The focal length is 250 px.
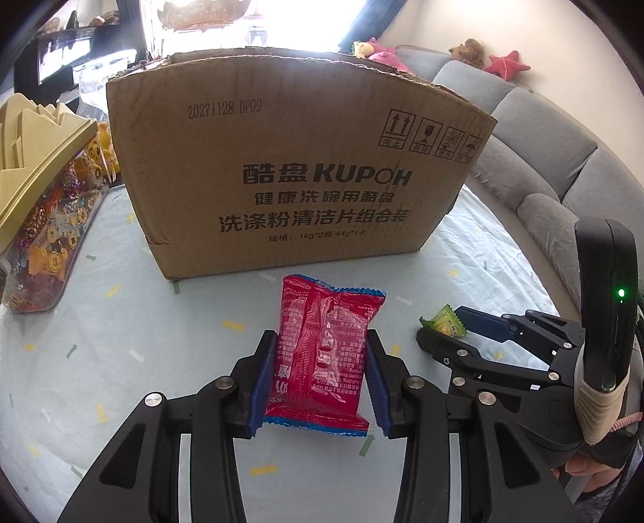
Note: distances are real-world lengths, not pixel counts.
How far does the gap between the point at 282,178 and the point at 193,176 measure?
0.046m

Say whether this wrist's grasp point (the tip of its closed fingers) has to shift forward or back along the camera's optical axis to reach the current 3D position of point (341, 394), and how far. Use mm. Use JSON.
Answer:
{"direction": "back", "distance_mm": 28}

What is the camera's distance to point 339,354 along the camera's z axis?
0.108 meters

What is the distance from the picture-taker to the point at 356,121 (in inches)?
4.08

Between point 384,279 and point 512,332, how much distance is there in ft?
0.379

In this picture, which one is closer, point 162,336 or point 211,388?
point 211,388

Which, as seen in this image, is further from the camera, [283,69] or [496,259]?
[496,259]

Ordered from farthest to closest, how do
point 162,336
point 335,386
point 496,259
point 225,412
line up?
point 496,259 > point 162,336 > point 335,386 > point 225,412

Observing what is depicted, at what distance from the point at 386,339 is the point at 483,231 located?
244mm

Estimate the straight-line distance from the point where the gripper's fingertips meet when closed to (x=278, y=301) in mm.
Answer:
55

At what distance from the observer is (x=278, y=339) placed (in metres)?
0.114

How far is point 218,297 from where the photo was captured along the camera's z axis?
167 mm

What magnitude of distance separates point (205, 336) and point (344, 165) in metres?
0.136

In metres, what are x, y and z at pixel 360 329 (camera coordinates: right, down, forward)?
(0.020, 0.026, 0.114)

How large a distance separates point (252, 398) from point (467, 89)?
2.011 meters

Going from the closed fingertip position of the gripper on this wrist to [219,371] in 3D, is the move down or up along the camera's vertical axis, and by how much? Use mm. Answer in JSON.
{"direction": "down", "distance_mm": 26}

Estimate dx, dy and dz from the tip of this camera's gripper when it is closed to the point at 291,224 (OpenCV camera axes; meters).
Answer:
(-0.017, -0.066, 0.024)

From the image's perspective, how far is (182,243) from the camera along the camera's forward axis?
0.456 ft

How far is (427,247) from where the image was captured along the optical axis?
0.239 metres

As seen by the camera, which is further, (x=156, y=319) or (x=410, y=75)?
(x=410, y=75)

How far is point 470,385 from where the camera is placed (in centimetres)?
9.6

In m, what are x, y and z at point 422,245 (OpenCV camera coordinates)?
(0.099, -0.027, 0.221)

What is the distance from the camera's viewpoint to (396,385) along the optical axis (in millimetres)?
77

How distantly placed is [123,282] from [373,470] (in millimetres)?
227

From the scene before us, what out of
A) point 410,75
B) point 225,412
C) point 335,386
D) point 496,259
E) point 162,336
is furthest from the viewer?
point 496,259

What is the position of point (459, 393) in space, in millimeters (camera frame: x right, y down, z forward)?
(67, 57, 94)

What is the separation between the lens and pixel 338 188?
139 mm
